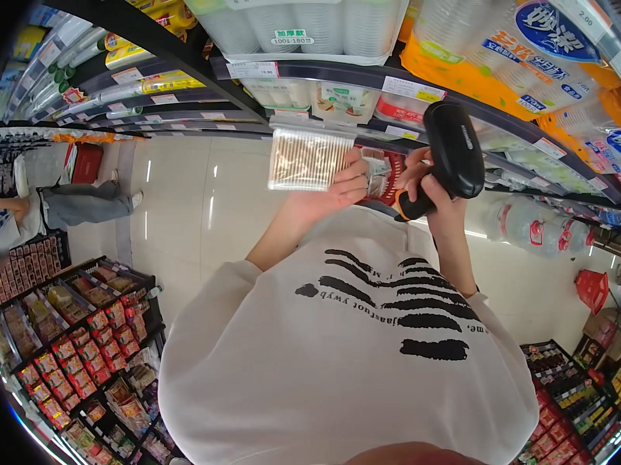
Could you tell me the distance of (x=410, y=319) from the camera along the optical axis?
232 mm

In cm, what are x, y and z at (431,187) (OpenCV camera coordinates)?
(12.0, -4.5, 21.3)

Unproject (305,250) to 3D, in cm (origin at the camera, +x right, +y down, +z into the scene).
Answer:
(-0.7, 2.5, 34.4)

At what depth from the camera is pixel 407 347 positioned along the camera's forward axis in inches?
8.05

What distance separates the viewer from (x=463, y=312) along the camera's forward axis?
21.8 centimetres

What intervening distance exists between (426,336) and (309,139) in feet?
0.849

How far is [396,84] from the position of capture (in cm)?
30.0

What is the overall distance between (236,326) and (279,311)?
48 millimetres

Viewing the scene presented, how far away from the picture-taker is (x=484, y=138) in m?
0.461

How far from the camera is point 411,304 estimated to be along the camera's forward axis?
0.245 m

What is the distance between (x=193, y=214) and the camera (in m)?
1.429

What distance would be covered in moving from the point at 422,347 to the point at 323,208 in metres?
0.223

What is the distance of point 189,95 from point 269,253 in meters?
0.508

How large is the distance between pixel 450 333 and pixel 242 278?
287 mm

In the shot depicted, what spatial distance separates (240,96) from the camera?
0.487 meters

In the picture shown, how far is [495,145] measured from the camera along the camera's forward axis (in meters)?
0.457

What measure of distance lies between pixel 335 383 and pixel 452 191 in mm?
208

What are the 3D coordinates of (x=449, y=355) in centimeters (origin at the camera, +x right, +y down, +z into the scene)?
(13.4, 12.4, 18.2)
